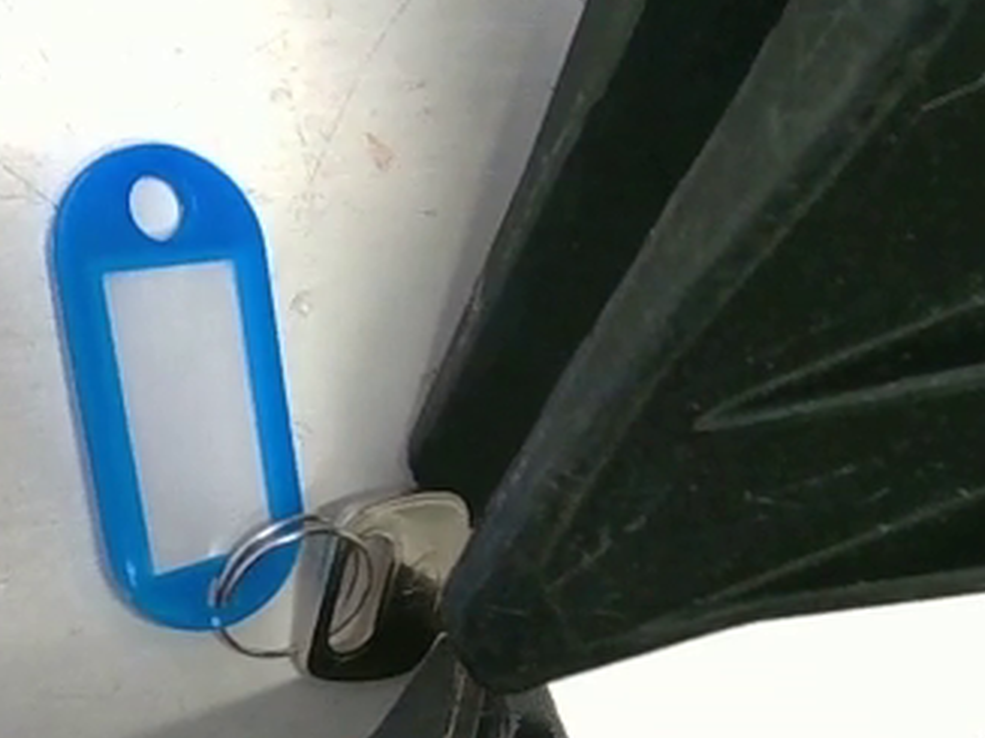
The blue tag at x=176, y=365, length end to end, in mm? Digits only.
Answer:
49
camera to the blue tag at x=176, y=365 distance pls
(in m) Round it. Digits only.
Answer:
0.12
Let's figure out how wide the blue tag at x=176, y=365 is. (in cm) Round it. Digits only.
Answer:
2
